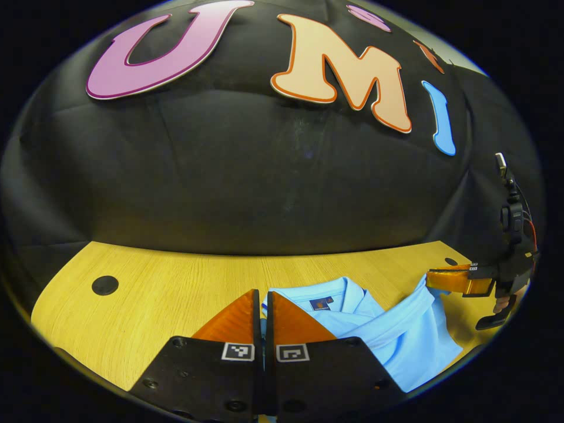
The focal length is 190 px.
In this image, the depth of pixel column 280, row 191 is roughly 11.9 inches.
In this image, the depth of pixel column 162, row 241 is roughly 11.3 inches.
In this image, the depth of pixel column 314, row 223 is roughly 13.6 inches.
